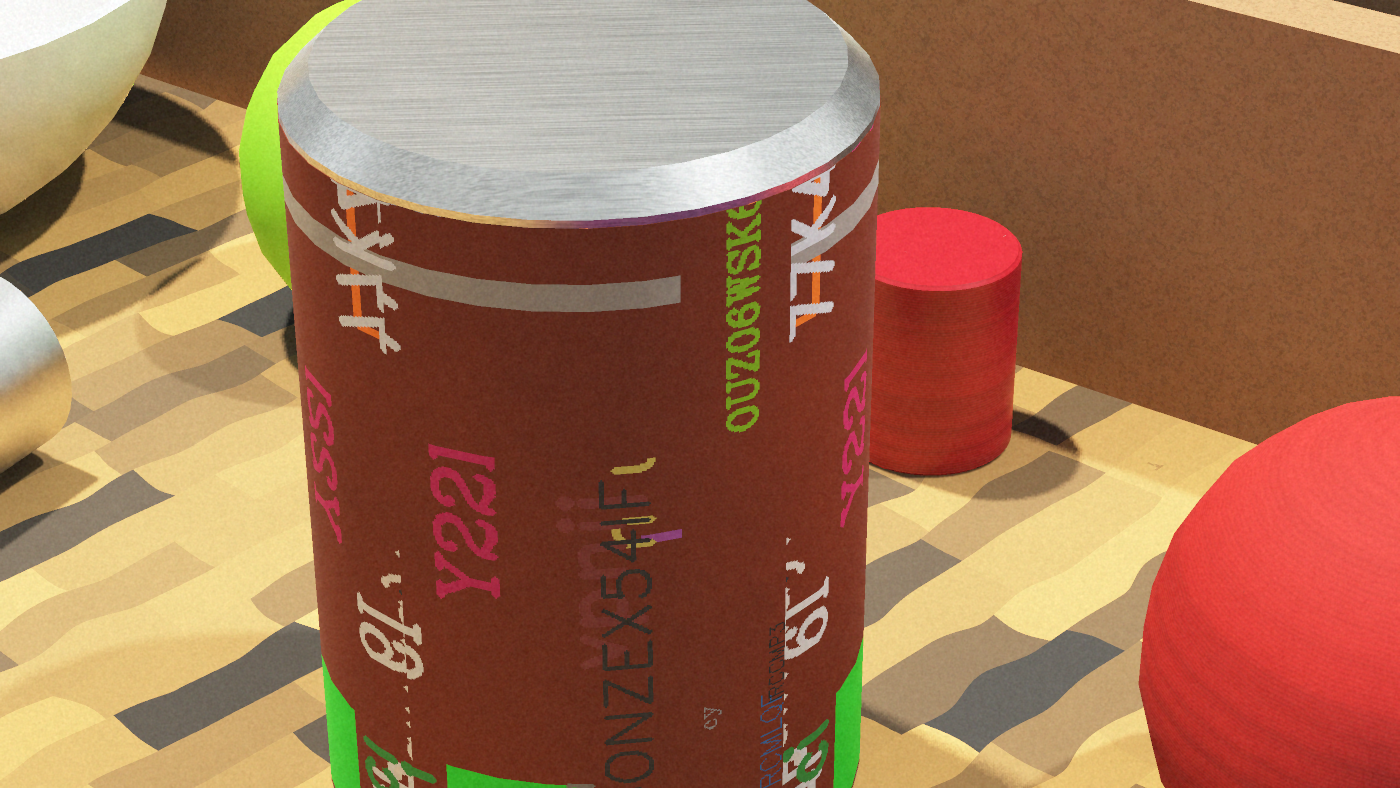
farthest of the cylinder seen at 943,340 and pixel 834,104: cylinder seen at 943,340
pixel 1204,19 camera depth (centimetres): 46
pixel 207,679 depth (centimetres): 44
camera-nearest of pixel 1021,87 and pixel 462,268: pixel 462,268
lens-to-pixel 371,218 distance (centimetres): 34
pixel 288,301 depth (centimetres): 54
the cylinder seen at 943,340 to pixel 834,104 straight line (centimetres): 13
